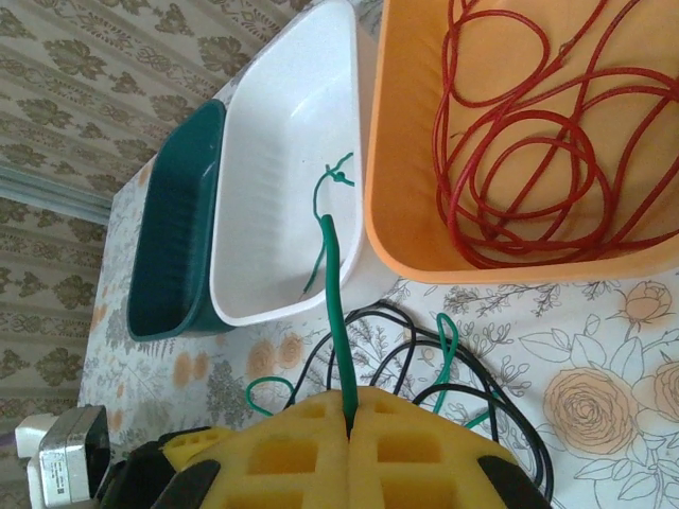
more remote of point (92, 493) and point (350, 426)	point (92, 493)
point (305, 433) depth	71 millimetres
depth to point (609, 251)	197 millimetres
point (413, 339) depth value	263 millimetres
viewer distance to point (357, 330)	302 millimetres
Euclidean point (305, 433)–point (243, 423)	328 millimetres
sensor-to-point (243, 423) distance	366 millimetres
